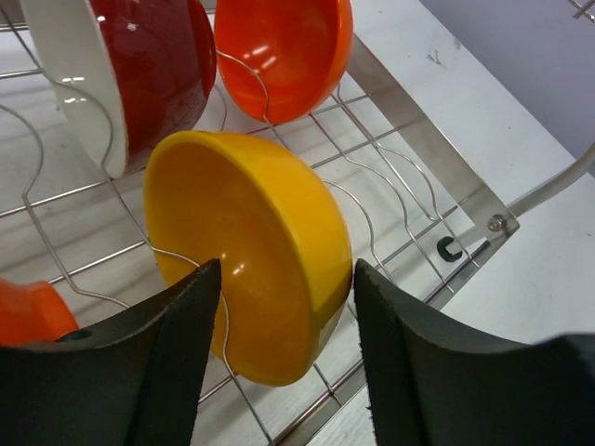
<question>How far does the yellow bowl seen at (x=251, y=246) lie from the point of view of this shot?
A) 156 cm
B) 19 cm
C) 77 cm
D) 38 cm</question>
<answer>B) 19 cm</answer>
<question>Need the farther of pixel (x=448, y=220) and pixel (x=138, y=81) from the camera.
A) pixel (x=448, y=220)
B) pixel (x=138, y=81)</question>
<answer>A) pixel (x=448, y=220)</answer>
<question>What depth would a depth sensor at the camera report for the dark red bowl seen at (x=139, y=70)?
A) 14 cm
B) 8 cm
C) 5 cm</question>
<answer>A) 14 cm</answer>
